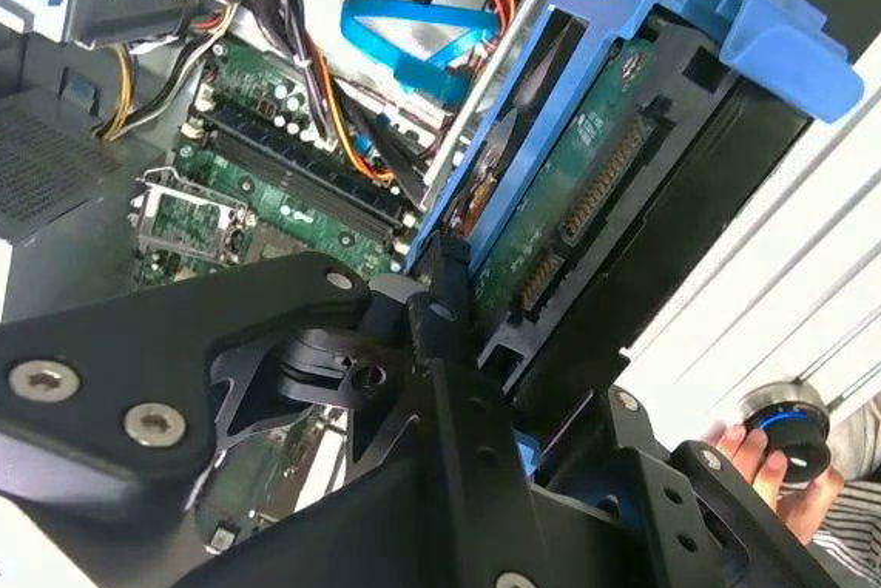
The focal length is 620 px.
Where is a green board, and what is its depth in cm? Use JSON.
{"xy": [565, 172], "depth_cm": 12.3}
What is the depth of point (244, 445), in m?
0.457
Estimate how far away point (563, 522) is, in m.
0.085
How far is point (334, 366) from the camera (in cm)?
10.7
